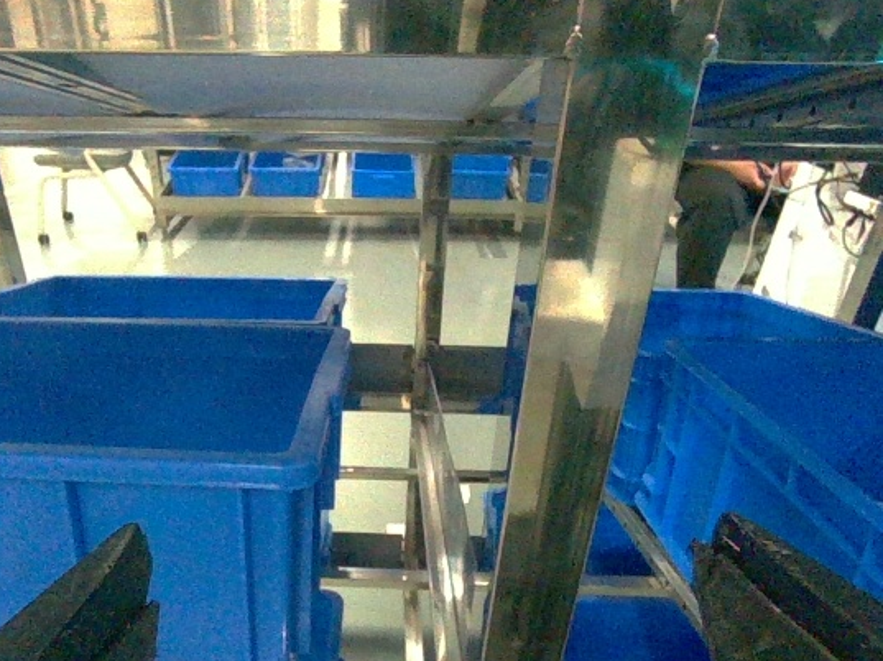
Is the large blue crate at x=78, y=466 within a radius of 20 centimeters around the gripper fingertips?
No.
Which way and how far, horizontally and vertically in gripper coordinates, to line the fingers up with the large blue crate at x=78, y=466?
16.2 centimeters to the left / 13.9 centimeters down.
